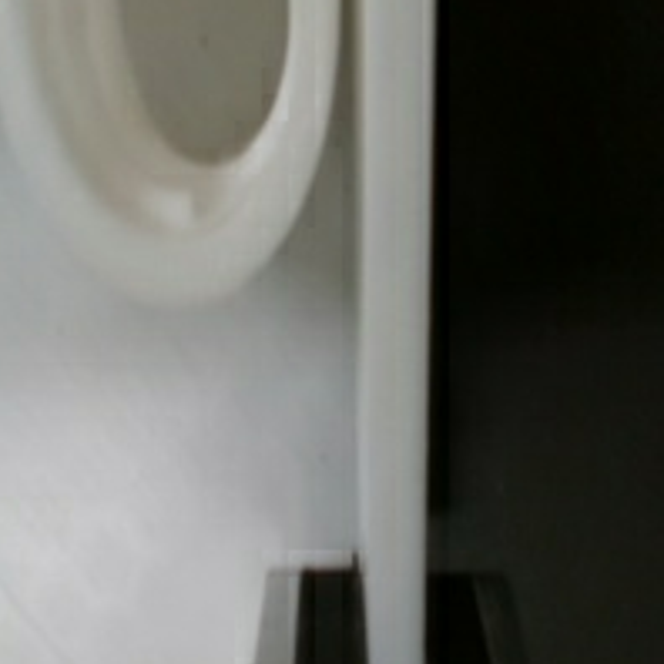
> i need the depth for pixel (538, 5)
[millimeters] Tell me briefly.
The z-distance from the camera to pixel (538, 5) is 82 mm.
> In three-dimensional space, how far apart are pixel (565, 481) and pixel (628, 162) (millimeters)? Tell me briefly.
The estimated distance from pixel (628, 162) to pixel (565, 481) is 33 mm.
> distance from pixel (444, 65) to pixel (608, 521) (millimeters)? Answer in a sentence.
A string stretched from pixel (444, 65) to pixel (608, 521) would measure 58 mm.
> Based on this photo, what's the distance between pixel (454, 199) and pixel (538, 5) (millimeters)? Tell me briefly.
Pixel (454, 199) and pixel (538, 5) are 21 mm apart.
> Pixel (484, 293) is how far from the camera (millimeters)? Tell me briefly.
The z-distance from the camera to pixel (484, 293) is 90 mm.
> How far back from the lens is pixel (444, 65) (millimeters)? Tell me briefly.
The depth of pixel (444, 65) is 83 mm.
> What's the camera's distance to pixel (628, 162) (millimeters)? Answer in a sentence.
The distance from the camera to pixel (628, 162) comes out to 86 mm.
